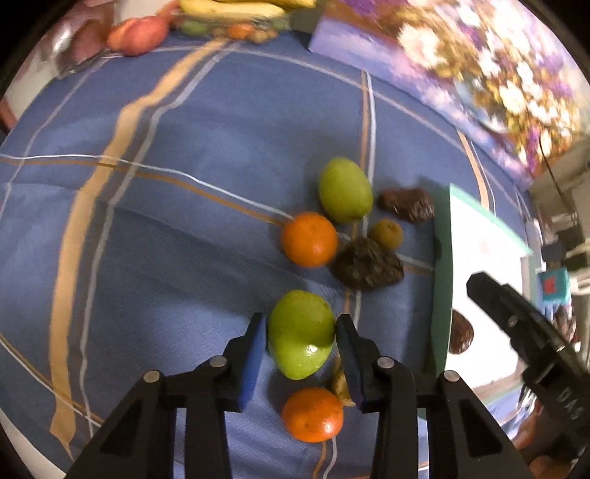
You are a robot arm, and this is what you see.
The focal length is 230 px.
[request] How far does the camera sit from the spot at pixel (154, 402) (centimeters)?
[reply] About 4.8 centimeters.
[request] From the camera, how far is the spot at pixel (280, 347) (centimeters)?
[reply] About 11.2 centimeters from the camera.
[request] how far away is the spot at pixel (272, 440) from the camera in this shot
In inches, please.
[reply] Approximately 4.7 inches.
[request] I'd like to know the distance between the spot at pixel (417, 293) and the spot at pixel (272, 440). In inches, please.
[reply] ~6.5 inches
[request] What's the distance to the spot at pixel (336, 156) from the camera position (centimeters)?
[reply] The camera is 18.4 centimeters from the spot at pixel (336, 156).
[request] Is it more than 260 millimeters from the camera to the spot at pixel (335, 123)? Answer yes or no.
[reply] no
